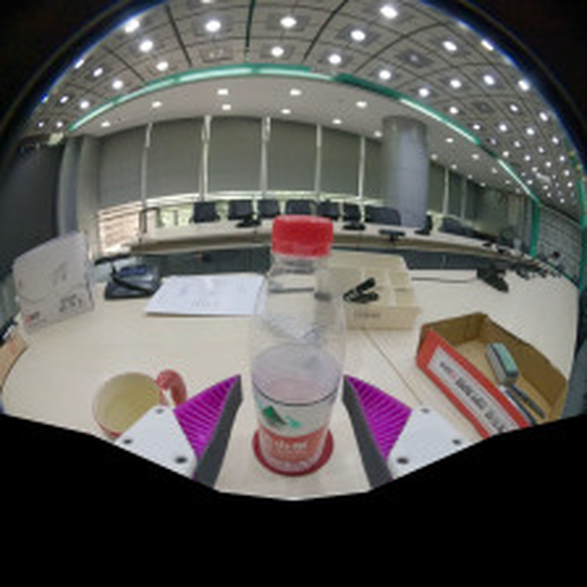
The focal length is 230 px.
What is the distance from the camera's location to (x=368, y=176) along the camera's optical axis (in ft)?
17.995

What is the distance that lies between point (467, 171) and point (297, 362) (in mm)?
8761

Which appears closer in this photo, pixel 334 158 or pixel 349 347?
pixel 349 347

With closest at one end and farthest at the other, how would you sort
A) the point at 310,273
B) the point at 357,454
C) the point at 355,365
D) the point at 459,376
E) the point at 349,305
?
1. the point at 310,273
2. the point at 357,454
3. the point at 459,376
4. the point at 355,365
5. the point at 349,305

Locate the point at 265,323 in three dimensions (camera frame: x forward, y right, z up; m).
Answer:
(0.123, -0.016, -0.017)

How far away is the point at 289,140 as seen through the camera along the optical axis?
4451 millimetres

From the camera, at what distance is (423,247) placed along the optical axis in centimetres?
196.8

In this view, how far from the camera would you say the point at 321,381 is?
5.01 inches

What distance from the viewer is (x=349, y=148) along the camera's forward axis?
498.4 centimetres

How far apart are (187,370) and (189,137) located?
5193 millimetres

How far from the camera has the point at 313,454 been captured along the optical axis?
17.0cm

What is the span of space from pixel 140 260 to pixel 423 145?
4.812 meters

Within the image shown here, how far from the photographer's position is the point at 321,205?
4.986 m

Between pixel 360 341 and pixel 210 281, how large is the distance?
437 millimetres

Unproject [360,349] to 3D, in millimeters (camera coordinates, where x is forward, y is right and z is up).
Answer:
(381, 114, -101)

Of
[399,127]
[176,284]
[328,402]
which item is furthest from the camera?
[399,127]

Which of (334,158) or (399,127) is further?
(334,158)

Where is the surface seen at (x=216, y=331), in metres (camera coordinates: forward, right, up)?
(0.420, -0.152, -0.076)

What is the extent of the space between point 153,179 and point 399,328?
5203mm

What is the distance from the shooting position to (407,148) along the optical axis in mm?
3237

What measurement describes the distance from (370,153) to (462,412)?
6.676 metres

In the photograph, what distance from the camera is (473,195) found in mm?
6540

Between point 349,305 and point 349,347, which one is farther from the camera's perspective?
point 349,305
